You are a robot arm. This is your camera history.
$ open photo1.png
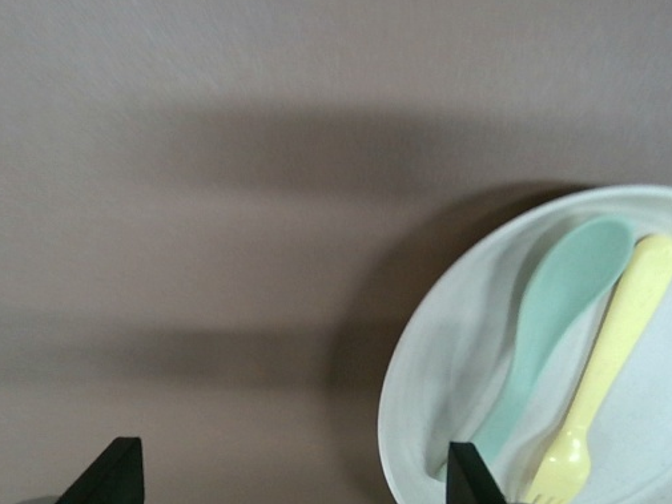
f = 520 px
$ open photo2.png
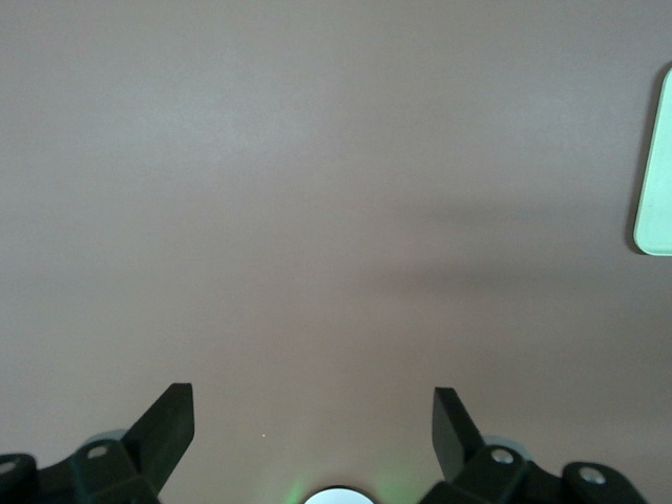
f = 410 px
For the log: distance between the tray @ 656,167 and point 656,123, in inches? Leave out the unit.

2.3

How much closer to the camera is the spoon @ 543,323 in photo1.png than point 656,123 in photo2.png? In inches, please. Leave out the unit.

12.5

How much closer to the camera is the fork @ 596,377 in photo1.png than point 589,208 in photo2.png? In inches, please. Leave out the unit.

13.0

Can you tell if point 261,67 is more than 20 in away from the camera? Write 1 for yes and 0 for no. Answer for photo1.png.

0

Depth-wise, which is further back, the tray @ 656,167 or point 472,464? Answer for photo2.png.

tray @ 656,167

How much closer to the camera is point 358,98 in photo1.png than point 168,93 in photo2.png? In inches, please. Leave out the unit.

13.9

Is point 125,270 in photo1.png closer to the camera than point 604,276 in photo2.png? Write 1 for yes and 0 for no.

1

